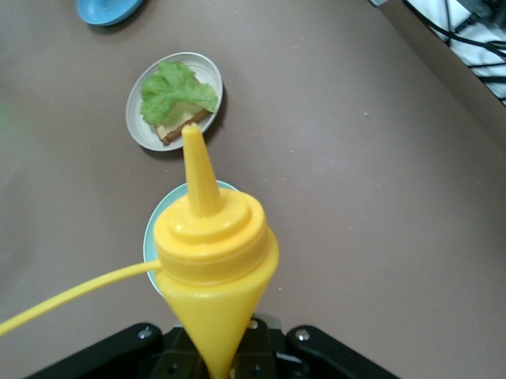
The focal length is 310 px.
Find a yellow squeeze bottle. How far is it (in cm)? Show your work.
Location: (217, 244)
Opposite edges: (154, 236), (273, 271)
Size in pixels = sqrt((273 - 154)^2 + (271 - 236)^2) = 124 px
Physical size: about 4.3 cm
Distance from the camera = focal length * physical size / size in pixels = 310 * 4.3 / 124 = 10.8 cm
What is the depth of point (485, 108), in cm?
41.0
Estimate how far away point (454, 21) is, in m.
0.449
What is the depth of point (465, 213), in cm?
38.7
